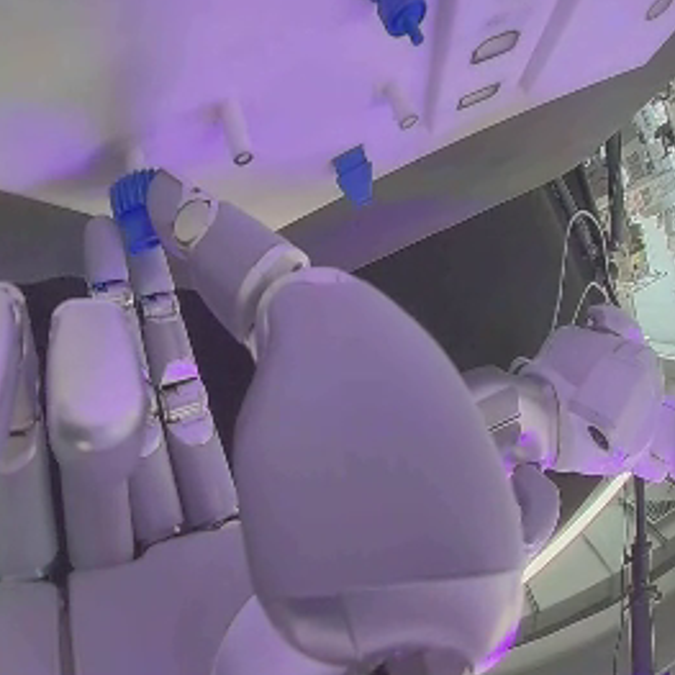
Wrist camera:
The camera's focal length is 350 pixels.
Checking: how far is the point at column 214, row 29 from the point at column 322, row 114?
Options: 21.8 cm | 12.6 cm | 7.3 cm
7.3 cm
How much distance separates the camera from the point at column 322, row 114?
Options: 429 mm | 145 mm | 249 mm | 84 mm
145 mm
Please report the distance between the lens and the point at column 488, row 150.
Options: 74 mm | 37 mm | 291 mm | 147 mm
291 mm
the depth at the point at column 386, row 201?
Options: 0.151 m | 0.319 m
0.319 m
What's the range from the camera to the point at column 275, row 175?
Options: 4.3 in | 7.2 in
7.2 in
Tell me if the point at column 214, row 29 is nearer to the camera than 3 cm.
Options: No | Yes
No
